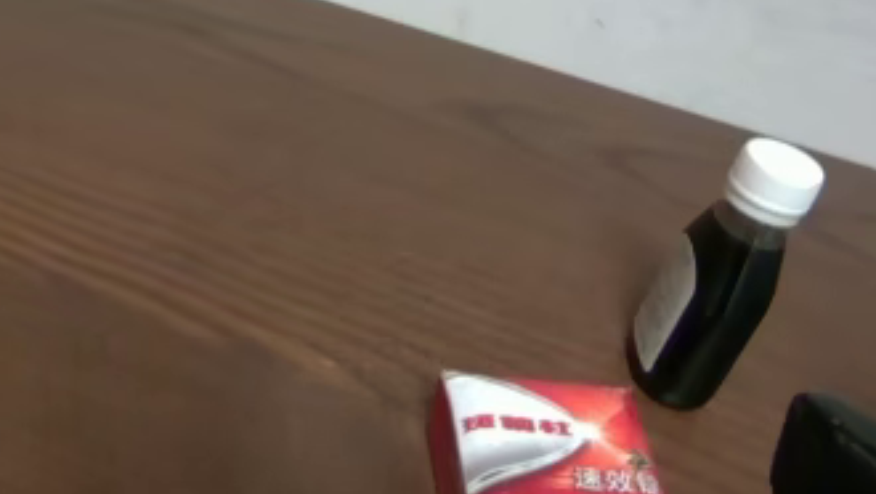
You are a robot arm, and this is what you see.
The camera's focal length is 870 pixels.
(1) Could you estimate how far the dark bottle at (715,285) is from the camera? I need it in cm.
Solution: about 32.8 centimeters
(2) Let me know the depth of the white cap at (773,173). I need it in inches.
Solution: about 12.1 inches
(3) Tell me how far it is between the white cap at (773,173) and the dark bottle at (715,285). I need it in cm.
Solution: about 4.9 centimeters
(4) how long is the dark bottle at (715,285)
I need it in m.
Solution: about 0.115 meters
